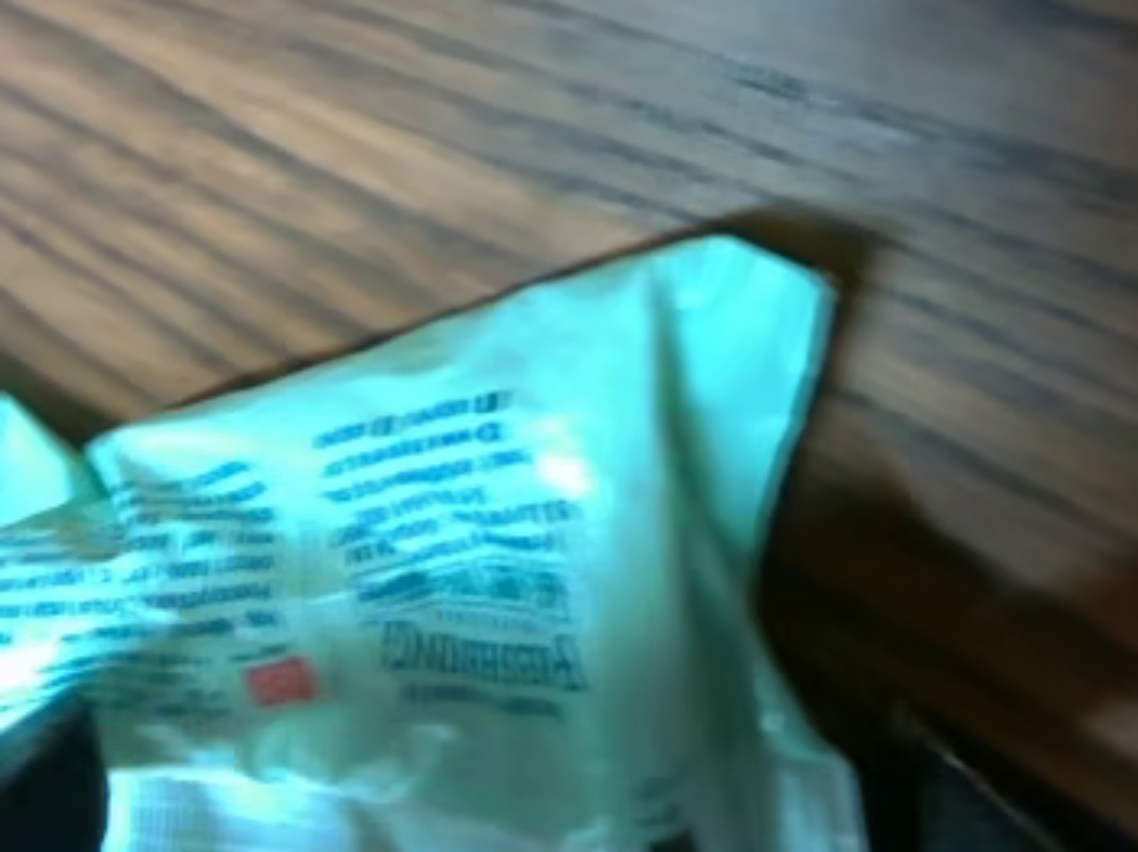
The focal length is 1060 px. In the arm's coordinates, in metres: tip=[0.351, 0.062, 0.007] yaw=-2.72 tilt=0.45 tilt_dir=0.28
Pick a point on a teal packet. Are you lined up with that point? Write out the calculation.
Teal packet: at (375, 580)
Where the gripper would land: (481, 756)
Error right in the image ~ -0.010 m
Error up in the image ~ 0.017 m
Image right, in the arm's axes = (cos(yaw), sin(yaw)) = (cos(-2.72), sin(-2.72)) = (-0.912, -0.409)
Image up, in the arm's axes = (-sin(yaw), cos(yaw)) = (0.409, -0.912)
Move = error right * image right + error up * image up = -0.010 * (-0.912, -0.409) + 0.017 * (0.409, -0.912) = (0.016, -0.011) m
Goal = tip + move = (0.351, 0.062) + (0.016, -0.011) = (0.367, 0.051) m
Length of the move = sqrt(0.016**2 + (-0.011)**2) = 0.019 m
Lined up (within 0.02 m)? 0.019 < 0.02, so yes
